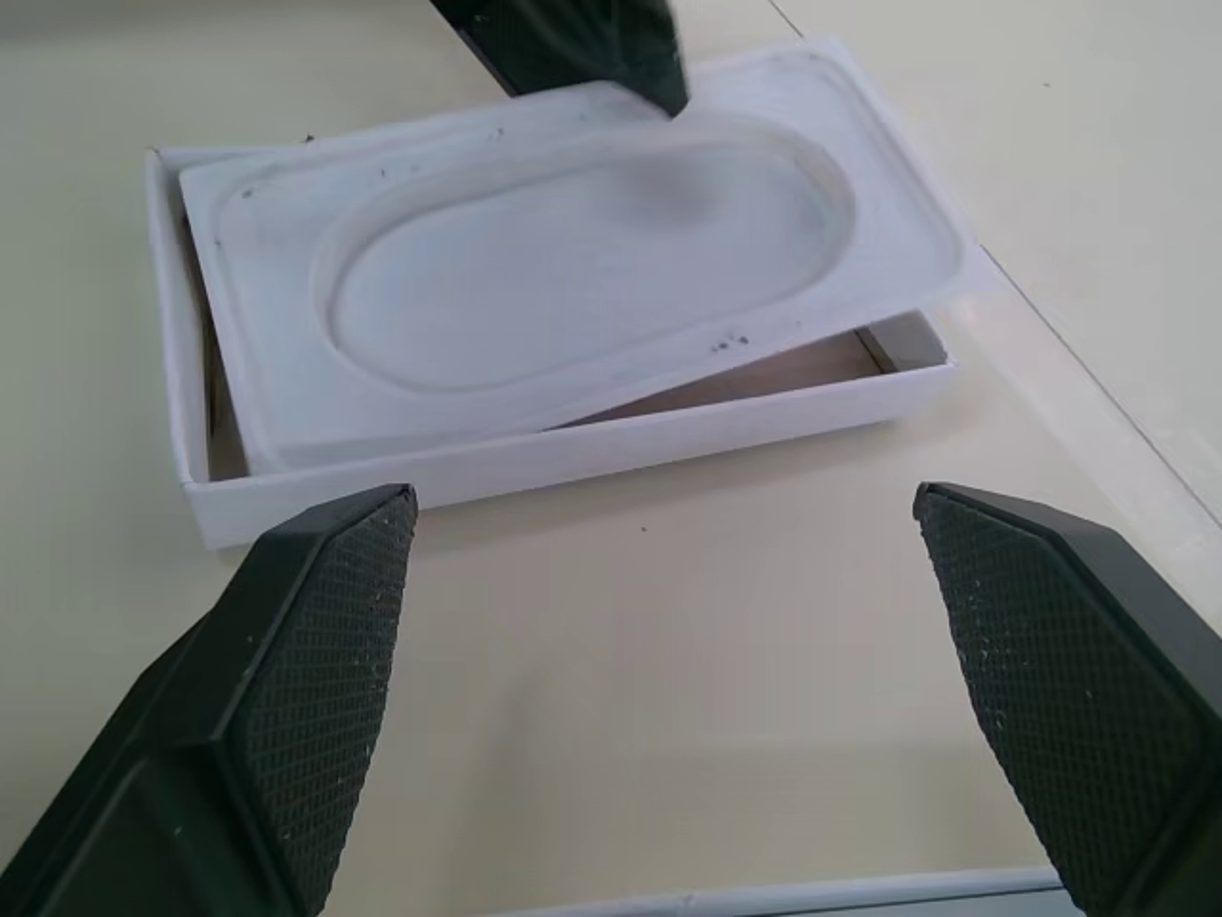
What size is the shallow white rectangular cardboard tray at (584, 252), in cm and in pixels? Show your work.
Physical span: about 18.0 cm
Opposite edges: (217, 329), (929, 181)
Apparent span = sqrt((929 - 217)^2 + (329 - 181)^2) = 727 px
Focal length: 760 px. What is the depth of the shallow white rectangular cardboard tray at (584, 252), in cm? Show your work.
Depth = focal length * physical span / apparent span = 760 * 18.0 / 727 = 18.8 cm
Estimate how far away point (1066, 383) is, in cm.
24.6
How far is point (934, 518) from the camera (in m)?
0.097
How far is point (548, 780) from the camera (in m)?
0.137
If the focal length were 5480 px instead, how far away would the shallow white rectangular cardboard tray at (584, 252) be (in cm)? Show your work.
Depth = focal length * physical span / apparent span = 5480 * 18.0 / 727 = 135.7 cm
